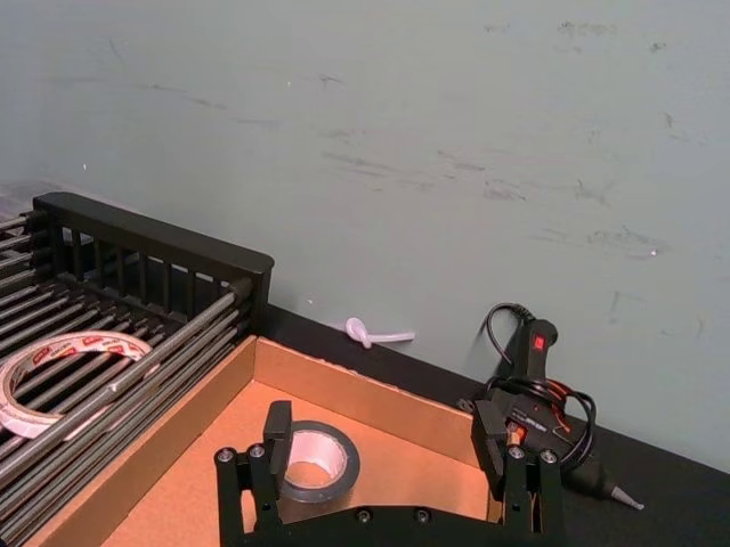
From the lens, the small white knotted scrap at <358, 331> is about 0.42 m away.
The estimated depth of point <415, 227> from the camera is 0.38 m.
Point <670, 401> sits 0.36 m from the camera.
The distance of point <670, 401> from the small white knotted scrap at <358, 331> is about 0.27 m.
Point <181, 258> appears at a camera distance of 0.34 m.
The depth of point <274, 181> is 0.41 m.
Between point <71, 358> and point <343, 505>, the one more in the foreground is point <343, 505>.
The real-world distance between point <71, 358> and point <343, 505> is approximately 0.22 m.
